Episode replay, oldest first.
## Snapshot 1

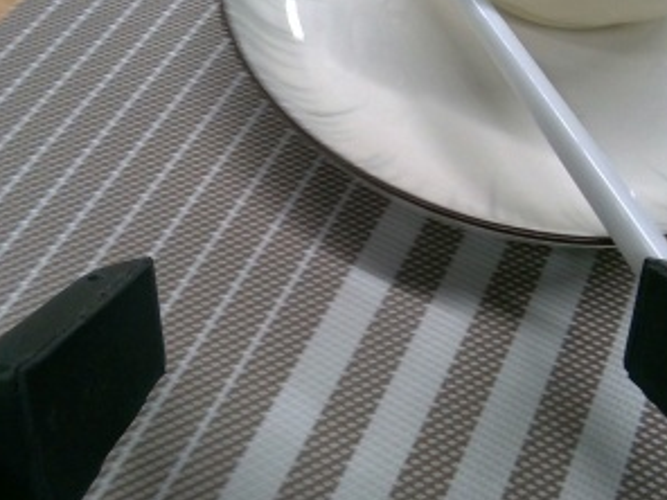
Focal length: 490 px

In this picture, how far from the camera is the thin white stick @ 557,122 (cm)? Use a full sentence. In camera coordinates, the thin white stick @ 557,122 has a depth of 9.7 cm.
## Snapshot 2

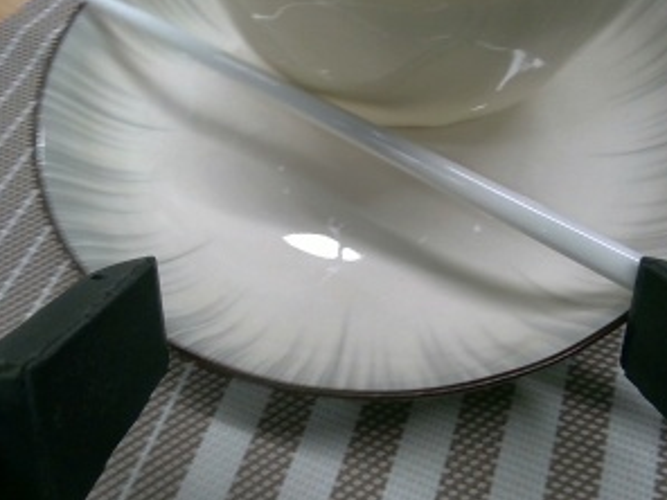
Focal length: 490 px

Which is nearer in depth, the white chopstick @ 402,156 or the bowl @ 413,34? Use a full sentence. Between the white chopstick @ 402,156 and the bowl @ 413,34, the one more in the foreground is the bowl.
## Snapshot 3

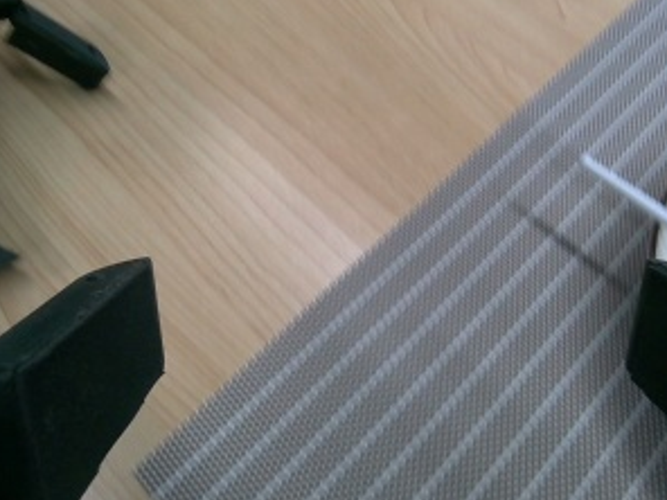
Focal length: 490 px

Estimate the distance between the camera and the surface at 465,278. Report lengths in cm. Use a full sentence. The z-distance from the camera to the surface at 465,278 is 19.7 cm.
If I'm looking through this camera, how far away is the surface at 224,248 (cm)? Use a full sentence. The estimated depth of the surface at 224,248 from the camera is 20.5 cm.
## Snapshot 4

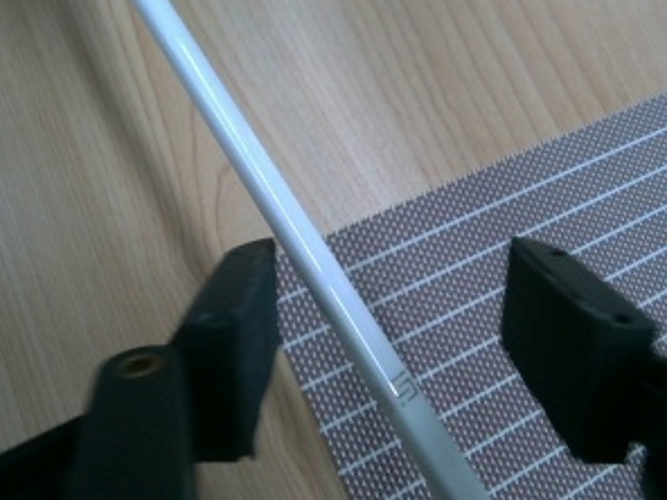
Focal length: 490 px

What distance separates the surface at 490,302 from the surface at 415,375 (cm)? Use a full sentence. The Euclidean distance from the surface at 490,302 to the surface at 415,375 measures 3.3 cm.
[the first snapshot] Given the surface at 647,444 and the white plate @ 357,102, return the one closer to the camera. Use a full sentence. In the depth comparison of the surface at 647,444 and the white plate @ 357,102, the closer one is the surface at 647,444.
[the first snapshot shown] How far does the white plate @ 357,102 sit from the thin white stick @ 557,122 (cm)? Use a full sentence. The Euclidean distance from the thin white stick @ 557,122 to the white plate @ 357,102 measures 6.1 cm.
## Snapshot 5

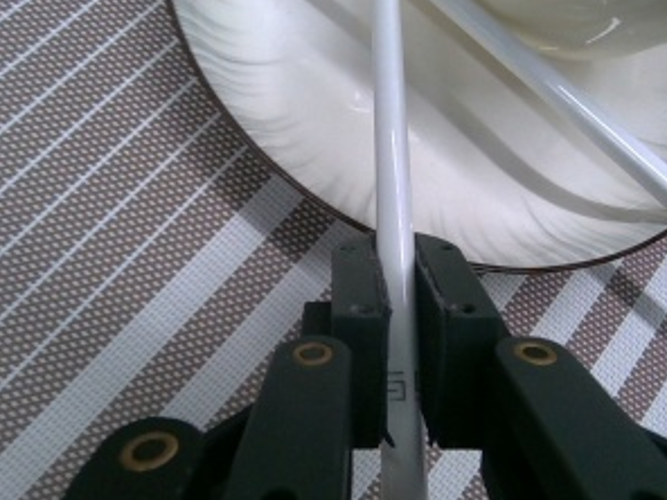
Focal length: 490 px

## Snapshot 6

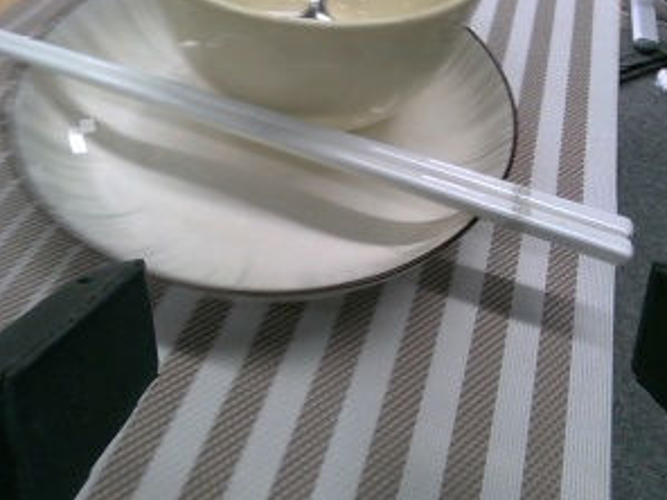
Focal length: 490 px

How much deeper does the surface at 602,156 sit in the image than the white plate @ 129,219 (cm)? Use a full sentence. The camera's distance to the surface at 602,156 is greater than its distance to the white plate @ 129,219 by 5.1 cm.
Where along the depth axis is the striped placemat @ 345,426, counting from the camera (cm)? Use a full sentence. The distance between the lens and the striped placemat @ 345,426 is 14.5 cm.
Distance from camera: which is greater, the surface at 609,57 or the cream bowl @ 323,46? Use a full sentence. Of the surface at 609,57 and the cream bowl @ 323,46, the more remote from the camera is the surface at 609,57.
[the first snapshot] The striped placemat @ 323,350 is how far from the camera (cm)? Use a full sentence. The range from the camera to the striped placemat @ 323,350 is 12.4 cm.
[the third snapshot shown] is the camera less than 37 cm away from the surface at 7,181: Yes.
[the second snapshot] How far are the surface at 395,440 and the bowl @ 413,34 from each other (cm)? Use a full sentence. The direct distance between the surface at 395,440 and the bowl @ 413,34 works out to 8.9 cm.
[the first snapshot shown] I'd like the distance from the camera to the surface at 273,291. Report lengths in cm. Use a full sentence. From where the picture was taken, the surface at 273,291 is about 13.0 cm away.
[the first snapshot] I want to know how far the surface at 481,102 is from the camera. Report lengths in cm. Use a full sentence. Measured from the camera, the surface at 481,102 is 14.3 cm away.
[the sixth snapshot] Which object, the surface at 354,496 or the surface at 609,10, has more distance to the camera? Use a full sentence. As for the surface at 354,496 and the surface at 609,10, the farther away is the surface at 609,10.
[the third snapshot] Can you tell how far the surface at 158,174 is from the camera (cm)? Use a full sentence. From the lens, the surface at 158,174 is about 22.1 cm away.
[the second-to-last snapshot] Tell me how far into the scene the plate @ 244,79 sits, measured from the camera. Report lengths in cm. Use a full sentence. In camera coordinates, the plate @ 244,79 has a depth of 13.2 cm.
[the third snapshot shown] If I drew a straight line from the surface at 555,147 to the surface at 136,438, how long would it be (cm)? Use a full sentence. The straight-line distance between the surface at 555,147 and the surface at 136,438 is 21.1 cm.
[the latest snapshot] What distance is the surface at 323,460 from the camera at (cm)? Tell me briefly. The depth of the surface at 323,460 is 14.0 cm.
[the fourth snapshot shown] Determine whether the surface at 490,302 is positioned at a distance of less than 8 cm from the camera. No.
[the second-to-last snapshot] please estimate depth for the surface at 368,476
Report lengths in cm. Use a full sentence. The z-distance from the camera to the surface at 368,476 is 12.4 cm.
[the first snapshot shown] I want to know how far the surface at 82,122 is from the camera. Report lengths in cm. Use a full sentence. The distance between the camera and the surface at 82,122 comes out to 15.4 cm.
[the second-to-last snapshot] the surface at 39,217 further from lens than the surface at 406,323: Yes.
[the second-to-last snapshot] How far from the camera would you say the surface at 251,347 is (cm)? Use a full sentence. The z-distance from the camera to the surface at 251,347 is 13.7 cm.
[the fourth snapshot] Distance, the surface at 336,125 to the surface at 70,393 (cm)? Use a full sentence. As the crow flies, the surface at 336,125 to the surface at 70,393 is 10.9 cm.
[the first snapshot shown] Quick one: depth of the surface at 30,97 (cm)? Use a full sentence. The estimated depth of the surface at 30,97 from the camera is 15.9 cm.
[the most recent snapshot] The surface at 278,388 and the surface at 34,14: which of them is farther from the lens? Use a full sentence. Given the surface at 278,388 and the surface at 34,14, the farther one from the lens is the surface at 34,14.
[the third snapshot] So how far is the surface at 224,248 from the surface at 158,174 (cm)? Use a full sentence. From the surface at 224,248 to the surface at 158,174 it is 4.9 cm.
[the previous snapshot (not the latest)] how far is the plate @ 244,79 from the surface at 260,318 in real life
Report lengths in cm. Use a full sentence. As the crow flies, the surface at 260,318 to the plate @ 244,79 is 6.6 cm.
